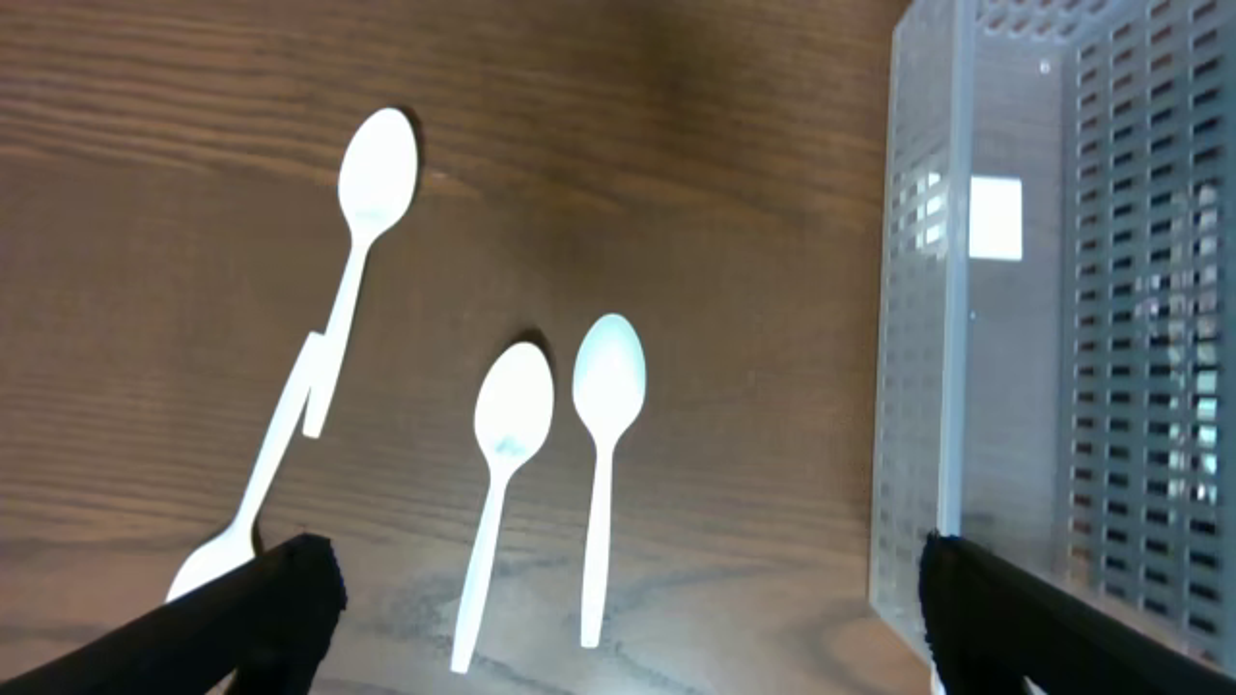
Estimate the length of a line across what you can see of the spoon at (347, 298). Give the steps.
Real size ≈ 17.2 cm
Edges: (313, 437), (395, 109)
Apparent size = √((395 - 313)² + (437 - 109)²) = 338 px
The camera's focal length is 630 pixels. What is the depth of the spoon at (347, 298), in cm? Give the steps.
Distance = focal length × real size / apparent size = 630 × 17.2 / 338 = 32.1 cm
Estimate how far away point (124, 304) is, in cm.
31.3
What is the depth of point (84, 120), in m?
0.316
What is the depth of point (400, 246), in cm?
32.4
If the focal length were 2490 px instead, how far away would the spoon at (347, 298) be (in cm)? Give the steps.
Distance = focal length × real size / apparent size = 2490 × 17.2 / 338 = 126.7 cm
